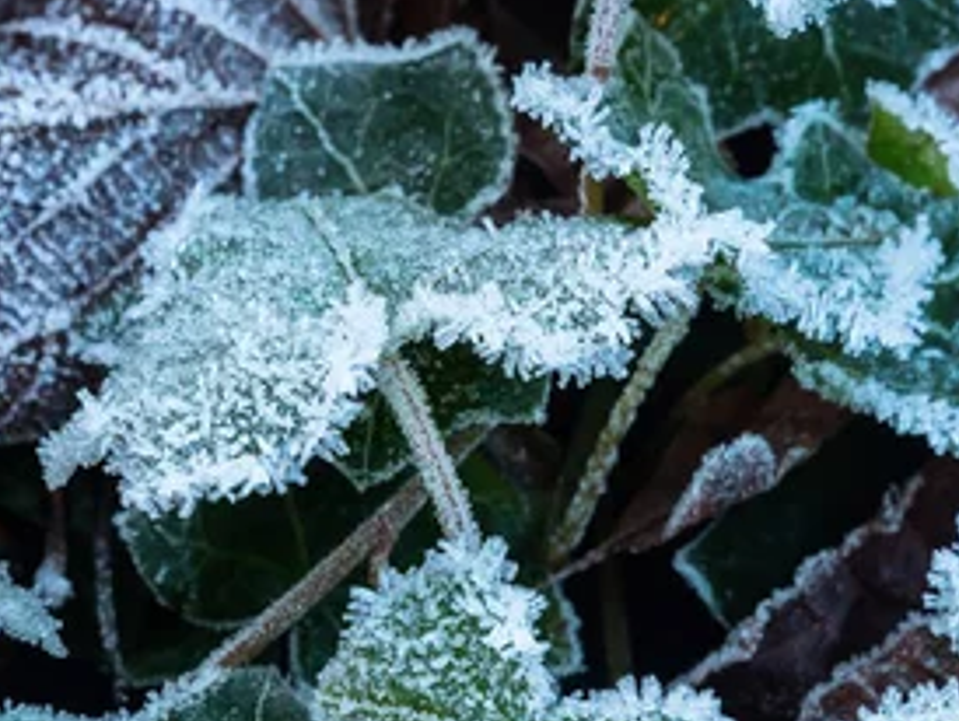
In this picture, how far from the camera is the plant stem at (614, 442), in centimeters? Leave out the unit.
30.6

